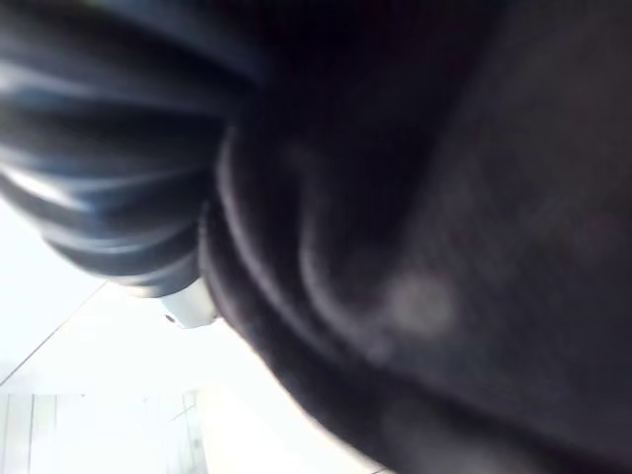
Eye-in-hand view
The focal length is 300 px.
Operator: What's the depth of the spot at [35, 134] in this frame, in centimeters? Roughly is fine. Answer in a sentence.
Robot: The camera sees the spot at [35, 134] at a depth of 7 cm.
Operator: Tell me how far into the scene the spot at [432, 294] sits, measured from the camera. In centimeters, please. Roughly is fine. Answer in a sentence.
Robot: In camera coordinates, the spot at [432, 294] has a depth of 10 cm.
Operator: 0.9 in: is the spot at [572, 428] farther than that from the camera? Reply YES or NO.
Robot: YES.
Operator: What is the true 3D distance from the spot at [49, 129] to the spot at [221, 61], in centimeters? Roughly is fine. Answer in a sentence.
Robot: The distance separating the spot at [49, 129] and the spot at [221, 61] is roughly 5 cm.
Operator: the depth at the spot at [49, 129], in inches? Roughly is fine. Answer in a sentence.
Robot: In camera coordinates, the spot at [49, 129] has a depth of 3 in.
